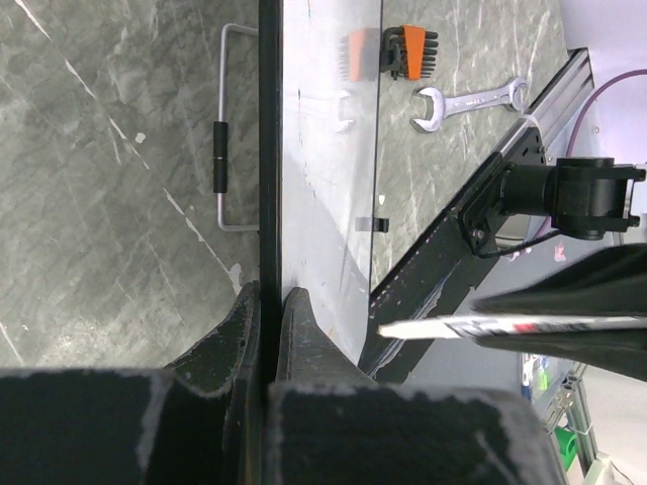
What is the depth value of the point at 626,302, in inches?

Roughly 6.9in

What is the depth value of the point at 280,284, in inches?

Roughly 4.9in

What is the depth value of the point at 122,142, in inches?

Roughly 11.0in

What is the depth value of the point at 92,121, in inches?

Roughly 10.5in

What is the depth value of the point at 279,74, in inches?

Roughly 4.5in

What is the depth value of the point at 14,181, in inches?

Roughly 9.6in

